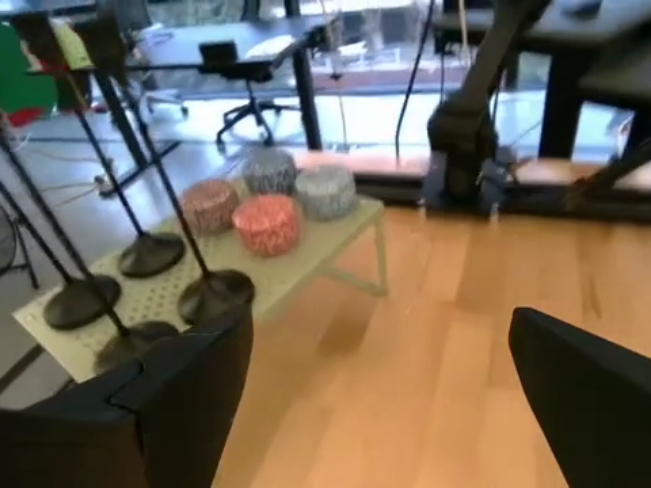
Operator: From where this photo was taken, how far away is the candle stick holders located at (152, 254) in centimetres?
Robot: 45.1 centimetres
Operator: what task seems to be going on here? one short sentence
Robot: The gripper is open and empty near a low table of objects, perhaps about to pick one up, but the exact task isn't clear.
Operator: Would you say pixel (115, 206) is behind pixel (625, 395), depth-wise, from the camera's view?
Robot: yes
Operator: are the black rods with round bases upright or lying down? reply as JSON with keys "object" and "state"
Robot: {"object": "black rods with round bases", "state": "upright"}
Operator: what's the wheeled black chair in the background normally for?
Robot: It's for sitting on while working at a desk.
